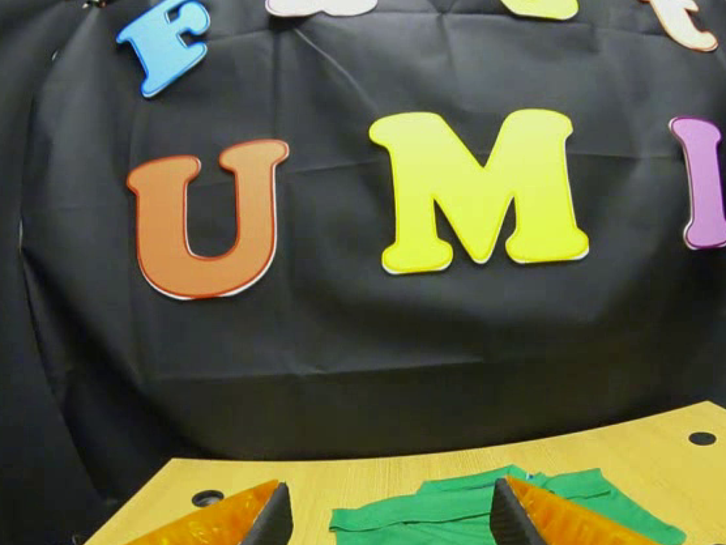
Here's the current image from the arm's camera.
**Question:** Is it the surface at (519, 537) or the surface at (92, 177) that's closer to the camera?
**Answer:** In the comparison between the surface at (519, 537) and the surface at (92, 177), the closer to the camera is the surface at (519, 537).

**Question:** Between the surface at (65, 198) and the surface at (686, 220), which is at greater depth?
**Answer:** Of the two, the surface at (65, 198) and the surface at (686, 220), the farther is the surface at (65, 198).

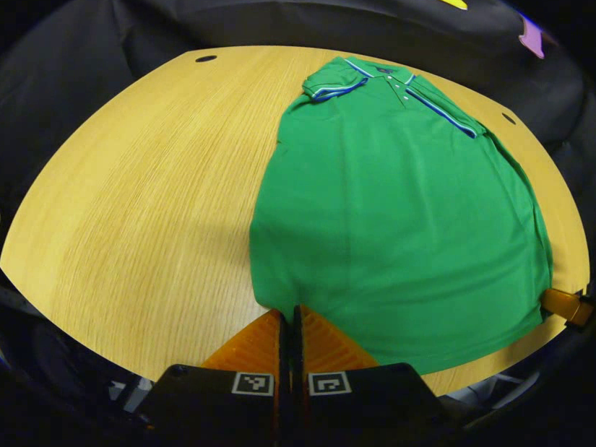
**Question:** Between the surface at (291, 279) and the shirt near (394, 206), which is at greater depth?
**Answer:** Of the two, the surface at (291, 279) and the shirt near (394, 206), the farther is the shirt near (394, 206).

